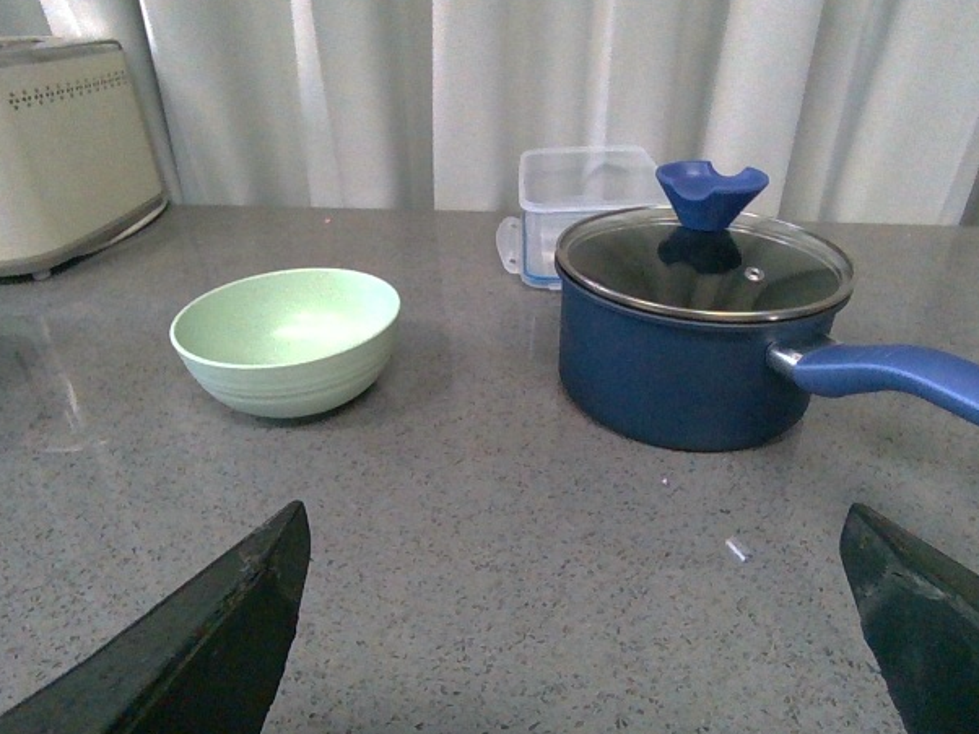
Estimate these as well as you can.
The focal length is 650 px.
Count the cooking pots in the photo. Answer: One pot.
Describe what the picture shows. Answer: A pale green bowl, a blue pot with a glass lid and a clear plastic container sit on a speckled gray surface in front of white curtains, with a cream-colored appliance at the left and dark gripper fingers at the bottom.
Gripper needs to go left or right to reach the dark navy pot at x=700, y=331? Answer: right
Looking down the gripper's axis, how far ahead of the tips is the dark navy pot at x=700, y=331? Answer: approx. 8.4 inches
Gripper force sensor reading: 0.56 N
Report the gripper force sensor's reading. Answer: The gripper force sensor reads 0.56 N.
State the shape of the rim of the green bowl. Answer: The rim of the bowl is round.
